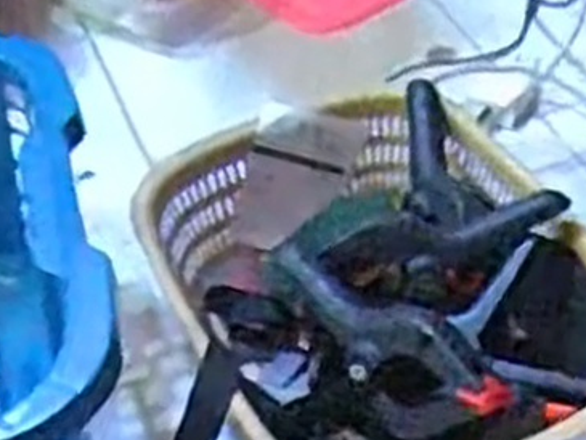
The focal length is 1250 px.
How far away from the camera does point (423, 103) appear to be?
843 mm

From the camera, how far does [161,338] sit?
849mm

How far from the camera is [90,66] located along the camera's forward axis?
1128 millimetres

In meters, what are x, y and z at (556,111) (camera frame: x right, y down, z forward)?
(0.203, -0.083, 0.961)

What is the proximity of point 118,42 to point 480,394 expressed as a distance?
58.7cm

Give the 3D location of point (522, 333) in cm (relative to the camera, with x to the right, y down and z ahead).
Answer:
(14.7, 7.2, 79.1)

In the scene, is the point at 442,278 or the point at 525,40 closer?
the point at 442,278

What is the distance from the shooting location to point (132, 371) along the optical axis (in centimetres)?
83.3

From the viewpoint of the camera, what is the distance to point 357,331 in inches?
27.18

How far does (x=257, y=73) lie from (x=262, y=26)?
4.1 centimetres

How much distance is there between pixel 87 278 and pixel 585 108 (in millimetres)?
477

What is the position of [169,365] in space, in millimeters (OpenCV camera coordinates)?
(-84, 98, 840)

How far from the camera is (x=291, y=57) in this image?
43.72 inches

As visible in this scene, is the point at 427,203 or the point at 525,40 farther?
the point at 525,40

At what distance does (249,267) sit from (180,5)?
367mm

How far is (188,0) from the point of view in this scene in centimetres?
111.3

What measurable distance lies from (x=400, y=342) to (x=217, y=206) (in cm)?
23.6

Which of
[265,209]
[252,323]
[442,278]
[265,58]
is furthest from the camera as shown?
[265,58]

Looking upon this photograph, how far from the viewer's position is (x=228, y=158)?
2.840 ft

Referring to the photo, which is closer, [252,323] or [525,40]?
[252,323]

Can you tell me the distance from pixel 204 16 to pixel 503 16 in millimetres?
262

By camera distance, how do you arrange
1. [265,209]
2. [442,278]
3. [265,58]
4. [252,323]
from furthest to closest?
[265,58]
[265,209]
[252,323]
[442,278]

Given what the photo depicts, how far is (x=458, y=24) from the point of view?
109.3cm
